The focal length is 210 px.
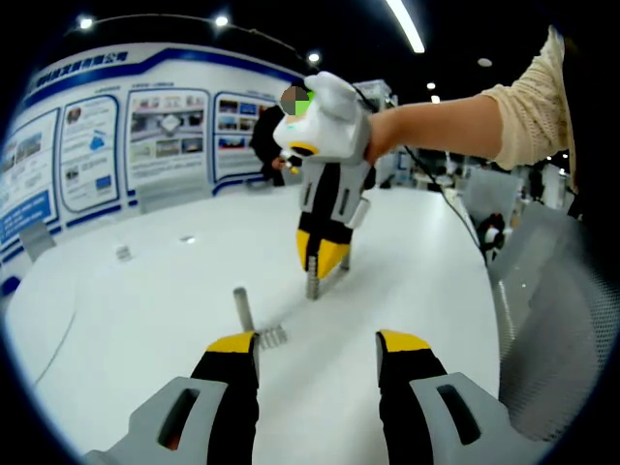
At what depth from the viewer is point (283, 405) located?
11.3 centimetres

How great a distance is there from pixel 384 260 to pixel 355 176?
0.648ft

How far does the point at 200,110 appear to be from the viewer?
1.591m

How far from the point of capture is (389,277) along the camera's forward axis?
28.6cm

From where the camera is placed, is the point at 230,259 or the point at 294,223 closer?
the point at 230,259

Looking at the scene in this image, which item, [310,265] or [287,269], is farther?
[287,269]

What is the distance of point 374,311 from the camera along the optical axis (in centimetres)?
21.7

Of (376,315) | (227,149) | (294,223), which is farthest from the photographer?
(227,149)

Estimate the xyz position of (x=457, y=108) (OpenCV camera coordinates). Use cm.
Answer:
(16.4, -14.9, 15.6)

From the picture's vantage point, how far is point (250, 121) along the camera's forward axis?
2097 millimetres

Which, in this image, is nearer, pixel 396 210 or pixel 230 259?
pixel 230 259

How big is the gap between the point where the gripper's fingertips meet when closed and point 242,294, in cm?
7.3

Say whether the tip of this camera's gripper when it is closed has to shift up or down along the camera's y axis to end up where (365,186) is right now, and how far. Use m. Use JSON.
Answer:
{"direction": "up", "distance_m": 0.109}

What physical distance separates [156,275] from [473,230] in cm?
80.2

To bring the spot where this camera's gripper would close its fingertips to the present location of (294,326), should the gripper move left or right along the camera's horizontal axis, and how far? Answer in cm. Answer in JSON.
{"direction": "left", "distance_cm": 2.4}

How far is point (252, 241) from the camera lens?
0.412 m

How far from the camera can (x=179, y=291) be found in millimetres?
236

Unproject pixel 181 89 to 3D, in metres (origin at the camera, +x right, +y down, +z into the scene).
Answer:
(-1.337, -1.502, 1.339)

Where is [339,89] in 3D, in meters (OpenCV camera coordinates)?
(0.020, -0.116, 0.129)

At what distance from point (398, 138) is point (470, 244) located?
0.376 meters

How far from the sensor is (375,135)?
7.50 inches

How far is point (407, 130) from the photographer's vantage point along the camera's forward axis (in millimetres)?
197

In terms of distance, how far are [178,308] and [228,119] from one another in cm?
232.9

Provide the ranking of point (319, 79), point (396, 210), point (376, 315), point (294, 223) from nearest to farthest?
point (319, 79) → point (376, 315) → point (294, 223) → point (396, 210)

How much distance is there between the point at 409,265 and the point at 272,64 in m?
3.024

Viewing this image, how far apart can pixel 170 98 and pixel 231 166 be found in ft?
3.569

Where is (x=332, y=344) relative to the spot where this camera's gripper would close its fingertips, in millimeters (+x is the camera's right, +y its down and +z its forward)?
(14, 41, 58)
